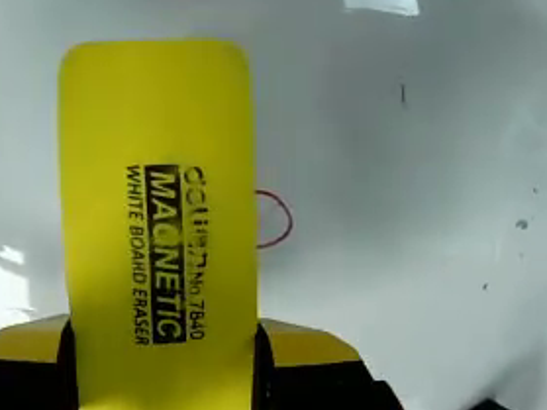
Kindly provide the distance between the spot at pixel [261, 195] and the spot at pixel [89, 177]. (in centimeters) 13
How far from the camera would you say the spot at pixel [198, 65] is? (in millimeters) 95
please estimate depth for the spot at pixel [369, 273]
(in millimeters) 234
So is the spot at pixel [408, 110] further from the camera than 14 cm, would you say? Yes
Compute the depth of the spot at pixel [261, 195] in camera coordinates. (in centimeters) 21
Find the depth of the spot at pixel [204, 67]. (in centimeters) 10
